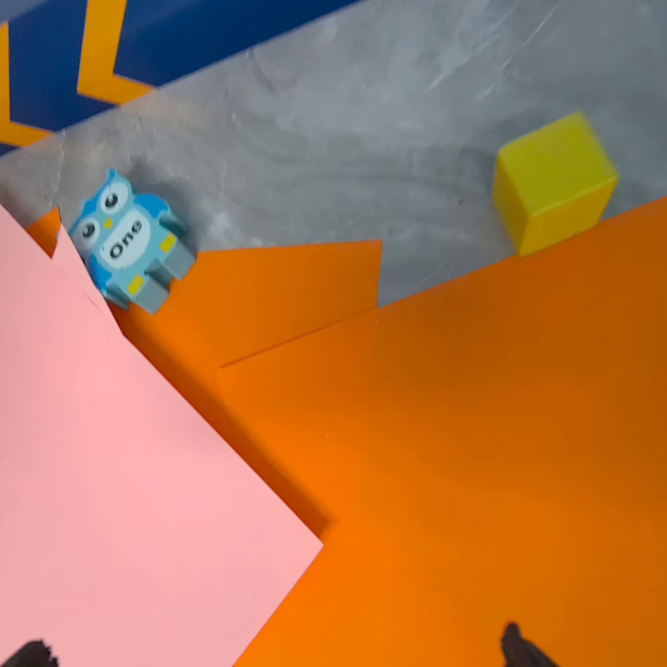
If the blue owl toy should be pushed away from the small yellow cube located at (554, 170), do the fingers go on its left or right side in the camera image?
right

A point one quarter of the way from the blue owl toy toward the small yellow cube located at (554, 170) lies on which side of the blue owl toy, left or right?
right

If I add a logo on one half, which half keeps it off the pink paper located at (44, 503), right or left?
right

